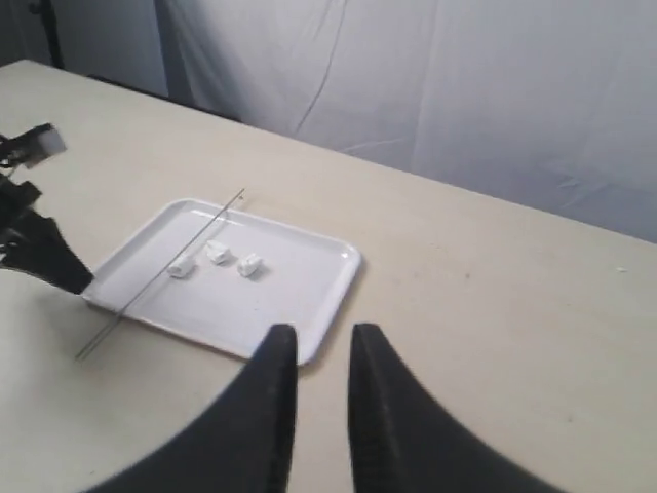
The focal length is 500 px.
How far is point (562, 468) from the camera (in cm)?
40.7
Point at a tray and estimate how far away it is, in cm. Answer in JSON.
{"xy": [309, 278], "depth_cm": 56.1}
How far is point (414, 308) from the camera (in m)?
0.536
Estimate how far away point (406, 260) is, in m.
0.597
